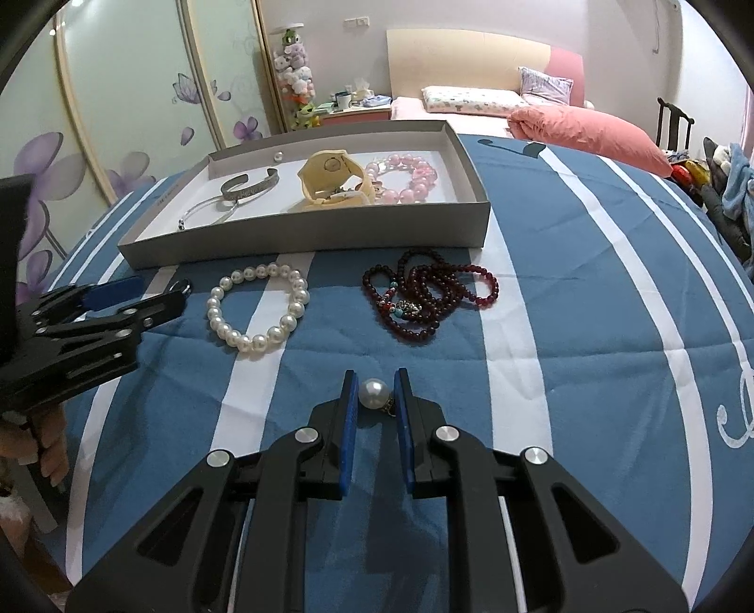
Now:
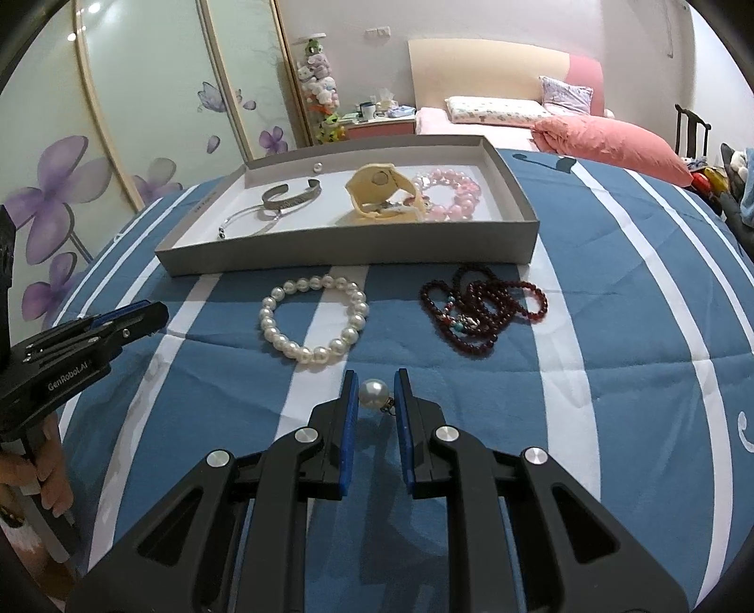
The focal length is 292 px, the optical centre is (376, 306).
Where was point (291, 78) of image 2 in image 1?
[268, 68]
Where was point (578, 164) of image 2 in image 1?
[548, 149]
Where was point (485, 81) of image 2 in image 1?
[463, 71]
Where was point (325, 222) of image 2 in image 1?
[278, 210]
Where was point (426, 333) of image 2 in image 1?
[366, 320]
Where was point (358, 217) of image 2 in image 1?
[307, 203]
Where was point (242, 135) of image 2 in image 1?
[216, 126]
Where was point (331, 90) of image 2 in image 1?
[307, 80]
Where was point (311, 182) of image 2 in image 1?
[270, 171]
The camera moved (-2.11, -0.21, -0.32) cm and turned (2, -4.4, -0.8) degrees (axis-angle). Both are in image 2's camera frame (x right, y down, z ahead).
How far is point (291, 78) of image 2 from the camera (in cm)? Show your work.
In image 1: (268, 68)
Lens distortion: too large to triangulate
Estimated depth ≈ 156.9 cm
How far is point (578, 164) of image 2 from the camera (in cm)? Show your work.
In image 1: (548, 149)
Lens distortion: too large to triangulate
Estimated depth ≈ 29.6 cm
